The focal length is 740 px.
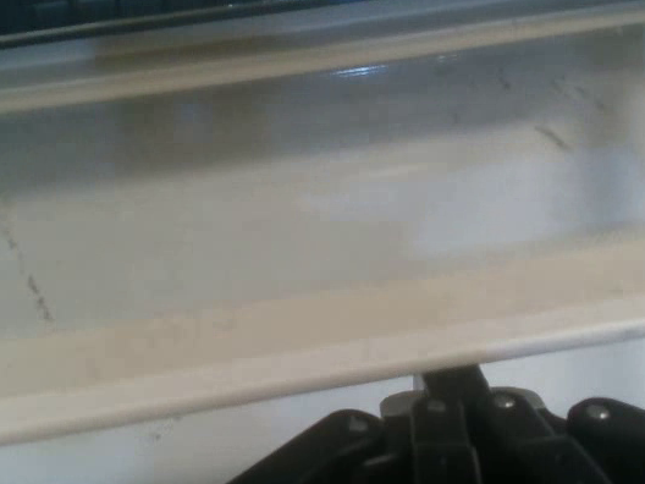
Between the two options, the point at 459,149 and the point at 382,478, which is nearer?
the point at 382,478

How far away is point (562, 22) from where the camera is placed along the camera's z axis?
1.279 feet

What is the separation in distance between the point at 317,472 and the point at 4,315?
0.265 meters

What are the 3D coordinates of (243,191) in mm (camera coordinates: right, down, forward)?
(-39, -25, 365)

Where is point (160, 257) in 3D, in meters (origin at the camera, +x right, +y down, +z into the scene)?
(-0.077, 0.007, 0.351)

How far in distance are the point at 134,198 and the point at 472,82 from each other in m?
0.181

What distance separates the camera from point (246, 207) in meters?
0.362

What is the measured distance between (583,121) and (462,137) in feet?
0.203

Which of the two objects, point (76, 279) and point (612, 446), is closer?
point (612, 446)

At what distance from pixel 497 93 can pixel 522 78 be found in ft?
0.050

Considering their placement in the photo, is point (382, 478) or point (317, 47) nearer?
point (382, 478)

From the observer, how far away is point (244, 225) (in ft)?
1.177

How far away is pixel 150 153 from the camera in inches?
14.55

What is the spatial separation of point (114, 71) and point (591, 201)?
245 millimetres

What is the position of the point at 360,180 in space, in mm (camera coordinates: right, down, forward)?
(19, -31, 369)

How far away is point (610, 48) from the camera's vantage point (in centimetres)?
39.3

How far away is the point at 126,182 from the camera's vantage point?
36.4cm

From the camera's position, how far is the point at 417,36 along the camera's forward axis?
15.02 inches

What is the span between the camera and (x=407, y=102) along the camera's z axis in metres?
0.382

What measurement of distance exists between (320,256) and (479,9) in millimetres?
152

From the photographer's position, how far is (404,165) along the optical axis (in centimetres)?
37.2
